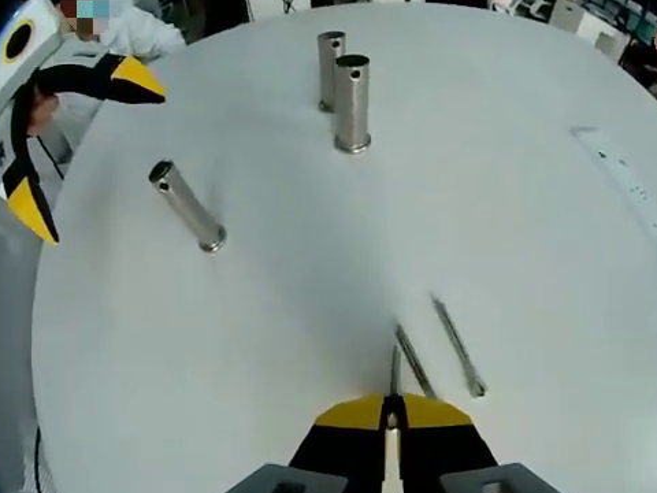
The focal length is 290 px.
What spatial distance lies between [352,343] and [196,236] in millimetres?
105

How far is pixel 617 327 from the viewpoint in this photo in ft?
0.350

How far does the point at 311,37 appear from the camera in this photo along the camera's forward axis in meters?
0.313

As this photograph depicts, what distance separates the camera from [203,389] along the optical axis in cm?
12.6

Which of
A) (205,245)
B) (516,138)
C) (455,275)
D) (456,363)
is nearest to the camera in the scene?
(456,363)

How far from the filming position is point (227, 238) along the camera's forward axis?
0.166 m

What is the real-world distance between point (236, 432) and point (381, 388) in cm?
7.4

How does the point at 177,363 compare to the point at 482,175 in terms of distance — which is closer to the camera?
the point at 177,363

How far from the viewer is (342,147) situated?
0.624ft

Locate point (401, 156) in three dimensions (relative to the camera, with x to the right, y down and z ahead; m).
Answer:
(0.047, -0.061, 0.183)

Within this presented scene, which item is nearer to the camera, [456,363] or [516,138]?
[456,363]

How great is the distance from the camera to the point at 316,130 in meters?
0.205

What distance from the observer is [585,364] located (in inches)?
4.04

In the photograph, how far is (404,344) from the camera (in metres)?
0.126

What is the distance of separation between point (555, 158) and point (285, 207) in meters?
0.213

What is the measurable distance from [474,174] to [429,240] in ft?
0.212

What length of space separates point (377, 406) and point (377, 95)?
231 mm

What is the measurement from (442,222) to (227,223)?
128 mm

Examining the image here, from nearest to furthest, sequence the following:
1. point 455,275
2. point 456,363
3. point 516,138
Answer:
point 456,363, point 455,275, point 516,138

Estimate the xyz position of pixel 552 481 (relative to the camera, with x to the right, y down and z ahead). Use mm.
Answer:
(108, 120, 76)

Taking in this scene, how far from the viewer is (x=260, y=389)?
0.124 meters

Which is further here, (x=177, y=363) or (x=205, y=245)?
(x=205, y=245)

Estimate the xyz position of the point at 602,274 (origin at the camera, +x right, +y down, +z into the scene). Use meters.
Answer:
(0.176, 0.015, 0.125)
